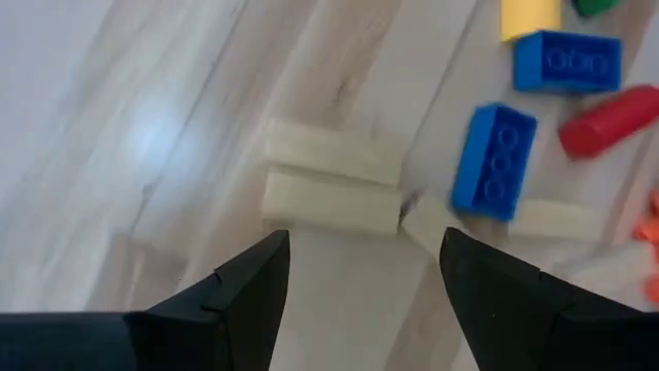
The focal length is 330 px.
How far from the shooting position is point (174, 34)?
169 millimetres

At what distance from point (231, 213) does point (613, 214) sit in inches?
10.64

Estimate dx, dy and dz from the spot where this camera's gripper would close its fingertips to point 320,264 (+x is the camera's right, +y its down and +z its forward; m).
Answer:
(-0.017, 0.024, 0.082)

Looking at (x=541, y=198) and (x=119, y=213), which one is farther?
(x=541, y=198)

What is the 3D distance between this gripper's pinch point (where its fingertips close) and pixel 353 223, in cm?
7.2

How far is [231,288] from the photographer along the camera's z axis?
0.219 ft

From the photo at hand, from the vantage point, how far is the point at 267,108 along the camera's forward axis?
0.182 metres

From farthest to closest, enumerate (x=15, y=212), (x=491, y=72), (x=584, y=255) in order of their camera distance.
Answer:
(x=584, y=255)
(x=491, y=72)
(x=15, y=212)

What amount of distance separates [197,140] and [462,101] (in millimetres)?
161

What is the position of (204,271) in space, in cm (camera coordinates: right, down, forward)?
(-6.8, 4.4, 17.7)

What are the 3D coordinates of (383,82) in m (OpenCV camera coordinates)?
(0.030, -0.063, 0.198)

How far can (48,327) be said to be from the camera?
1.40 inches

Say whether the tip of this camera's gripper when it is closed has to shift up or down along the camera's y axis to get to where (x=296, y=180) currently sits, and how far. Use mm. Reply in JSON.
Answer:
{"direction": "up", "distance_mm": 23}

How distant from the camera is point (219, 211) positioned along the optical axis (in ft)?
0.583

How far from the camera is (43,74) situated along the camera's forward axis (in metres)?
0.156

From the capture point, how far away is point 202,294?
0.065 metres

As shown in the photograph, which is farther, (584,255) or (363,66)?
(584,255)

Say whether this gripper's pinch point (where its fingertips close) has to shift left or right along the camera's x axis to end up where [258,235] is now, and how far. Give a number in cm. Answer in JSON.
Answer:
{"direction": "left", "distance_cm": 5.0}

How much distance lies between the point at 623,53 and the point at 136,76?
0.324 meters

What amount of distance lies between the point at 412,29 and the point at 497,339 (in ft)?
0.598

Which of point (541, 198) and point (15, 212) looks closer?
point (15, 212)

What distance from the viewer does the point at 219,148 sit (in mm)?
177

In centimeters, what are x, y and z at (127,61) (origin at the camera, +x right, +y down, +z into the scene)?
(-10.2, -6.3, 16.5)

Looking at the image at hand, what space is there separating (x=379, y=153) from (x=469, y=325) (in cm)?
11.2

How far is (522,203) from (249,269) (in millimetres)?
189

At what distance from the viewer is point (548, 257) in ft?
0.755

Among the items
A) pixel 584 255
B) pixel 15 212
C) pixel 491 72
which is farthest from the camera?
pixel 584 255
